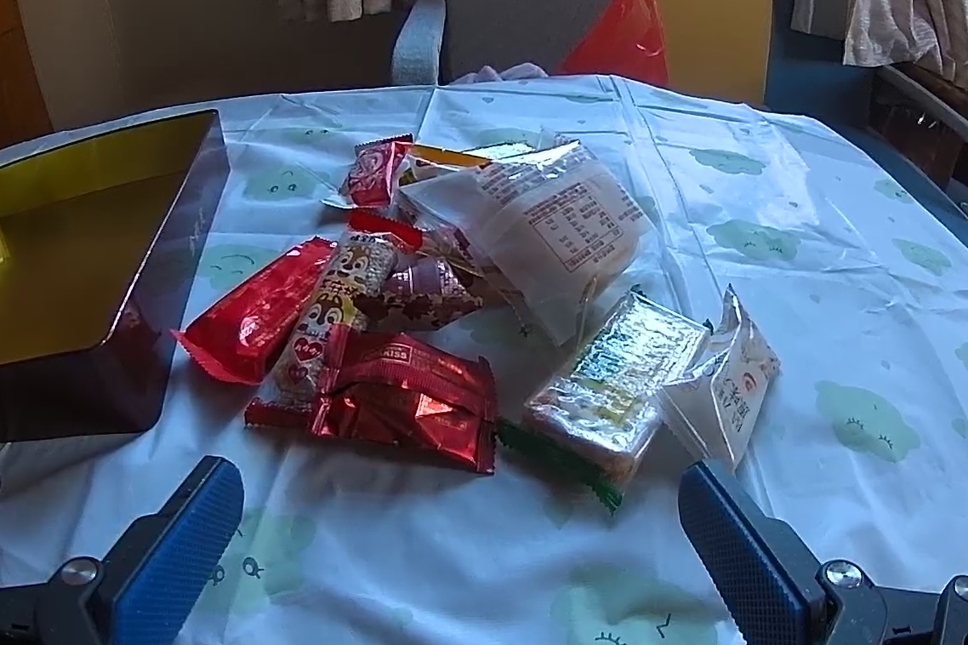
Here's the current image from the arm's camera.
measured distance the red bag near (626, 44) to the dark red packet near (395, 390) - 0.672 m
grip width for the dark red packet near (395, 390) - 0.041 m
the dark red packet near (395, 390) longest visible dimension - 0.072 m
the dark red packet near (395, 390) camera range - 0.193 m
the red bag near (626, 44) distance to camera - 0.656 m
